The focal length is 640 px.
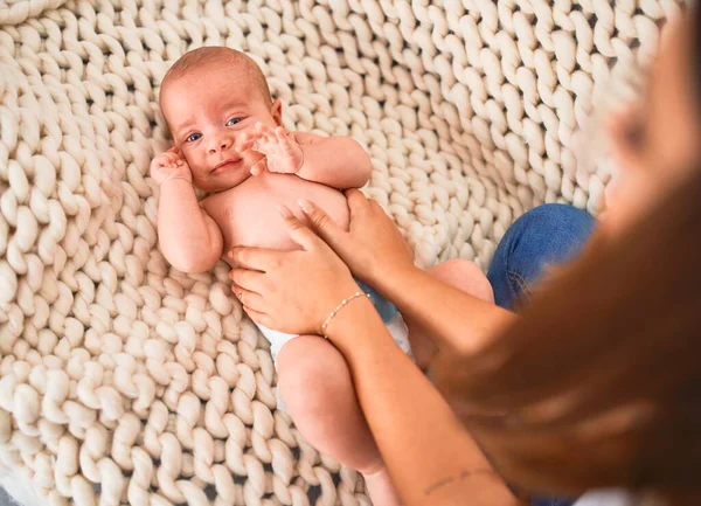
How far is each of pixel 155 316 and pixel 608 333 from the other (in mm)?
599

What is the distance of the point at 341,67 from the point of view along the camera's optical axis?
3.61 feet

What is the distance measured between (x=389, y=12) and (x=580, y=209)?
438 mm

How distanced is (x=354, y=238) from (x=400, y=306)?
4.4 inches

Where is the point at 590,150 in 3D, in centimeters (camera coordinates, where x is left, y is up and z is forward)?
(-16, 7, 43)

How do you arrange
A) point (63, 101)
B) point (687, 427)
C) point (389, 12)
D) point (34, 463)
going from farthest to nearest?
1. point (389, 12)
2. point (63, 101)
3. point (34, 463)
4. point (687, 427)

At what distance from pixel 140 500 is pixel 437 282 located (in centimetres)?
43

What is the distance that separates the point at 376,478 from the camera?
2.51 ft

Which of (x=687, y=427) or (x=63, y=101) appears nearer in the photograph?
(x=687, y=427)

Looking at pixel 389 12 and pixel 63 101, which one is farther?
pixel 389 12

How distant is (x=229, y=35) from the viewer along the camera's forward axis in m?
1.04

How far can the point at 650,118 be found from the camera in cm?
33

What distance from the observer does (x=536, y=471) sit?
40 cm

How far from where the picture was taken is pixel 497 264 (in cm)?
102

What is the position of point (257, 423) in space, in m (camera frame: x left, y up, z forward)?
(0.11, -0.21, 0.78)

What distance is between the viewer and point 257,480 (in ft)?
2.46

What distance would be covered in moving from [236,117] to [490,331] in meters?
0.48

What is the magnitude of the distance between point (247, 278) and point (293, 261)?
0.07 metres

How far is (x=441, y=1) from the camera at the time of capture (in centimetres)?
101

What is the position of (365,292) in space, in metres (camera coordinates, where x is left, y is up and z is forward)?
(-0.02, -0.05, 0.82)

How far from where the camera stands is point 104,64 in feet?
3.05

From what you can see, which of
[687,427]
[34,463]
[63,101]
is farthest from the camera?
[63,101]

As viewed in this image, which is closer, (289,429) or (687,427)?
(687,427)
